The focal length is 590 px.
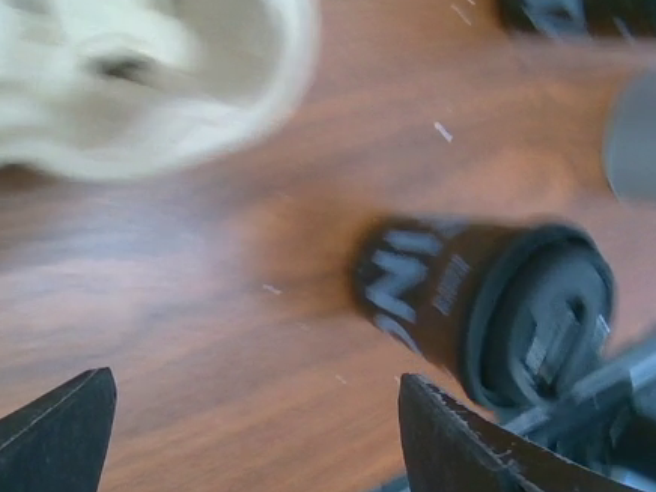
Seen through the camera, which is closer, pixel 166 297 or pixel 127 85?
pixel 127 85

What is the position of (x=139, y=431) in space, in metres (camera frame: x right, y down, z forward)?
(-0.088, 0.086, 0.263)

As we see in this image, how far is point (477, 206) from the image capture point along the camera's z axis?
14.87 inches

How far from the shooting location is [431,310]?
256 mm

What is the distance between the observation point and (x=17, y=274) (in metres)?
0.218

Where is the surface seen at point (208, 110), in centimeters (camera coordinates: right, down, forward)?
(-3.6, -4.1, 17.8)

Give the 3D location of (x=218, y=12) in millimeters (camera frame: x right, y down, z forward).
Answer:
(-36, -77, 196)

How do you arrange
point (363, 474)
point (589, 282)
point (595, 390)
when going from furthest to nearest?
point (595, 390), point (363, 474), point (589, 282)

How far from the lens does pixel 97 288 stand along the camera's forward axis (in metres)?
0.238

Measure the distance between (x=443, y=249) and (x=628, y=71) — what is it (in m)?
0.277

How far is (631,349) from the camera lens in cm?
56.3

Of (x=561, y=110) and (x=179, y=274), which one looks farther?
(x=561, y=110)

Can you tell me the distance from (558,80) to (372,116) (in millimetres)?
162

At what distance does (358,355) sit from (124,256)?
15.5cm

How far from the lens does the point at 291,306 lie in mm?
303

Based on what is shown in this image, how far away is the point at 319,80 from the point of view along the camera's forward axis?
286mm

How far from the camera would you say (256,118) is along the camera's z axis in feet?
0.611

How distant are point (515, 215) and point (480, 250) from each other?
0.163 metres

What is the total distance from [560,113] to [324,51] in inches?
7.96

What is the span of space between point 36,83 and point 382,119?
0.626 ft

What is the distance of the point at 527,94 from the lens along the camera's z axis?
1.260ft

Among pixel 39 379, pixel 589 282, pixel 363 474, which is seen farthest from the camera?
pixel 363 474

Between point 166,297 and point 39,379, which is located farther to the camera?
point 166,297
